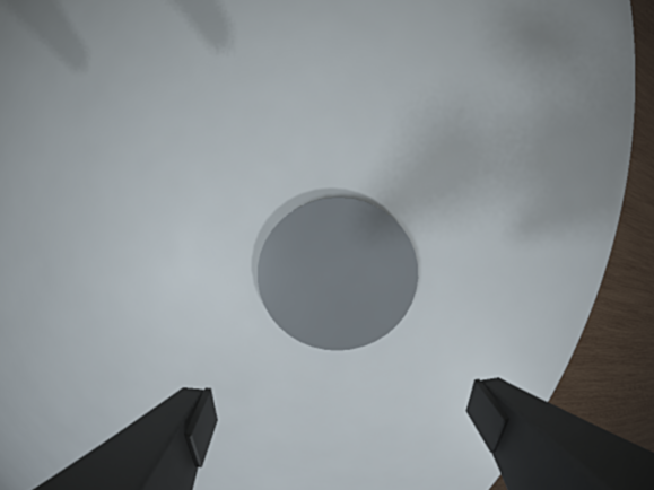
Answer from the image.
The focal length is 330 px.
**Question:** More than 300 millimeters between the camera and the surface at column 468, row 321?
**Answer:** No

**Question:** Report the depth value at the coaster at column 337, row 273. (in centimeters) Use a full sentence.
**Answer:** The coaster at column 337, row 273 appears at a camera distance of 19.0 centimeters.

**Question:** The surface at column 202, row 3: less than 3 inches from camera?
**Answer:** No

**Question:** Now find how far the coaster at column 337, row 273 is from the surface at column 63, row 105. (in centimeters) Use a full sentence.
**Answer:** Between the surface at column 63, row 105 and the coaster at column 337, row 273, the distance is 23.1 centimeters.

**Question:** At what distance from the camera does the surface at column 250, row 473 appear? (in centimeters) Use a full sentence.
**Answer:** The range from the camera to the surface at column 250, row 473 is 23.7 centimeters.

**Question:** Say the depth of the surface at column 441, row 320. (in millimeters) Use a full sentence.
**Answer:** Looking through the camera, the surface at column 441, row 320 is about 200 millimeters away.

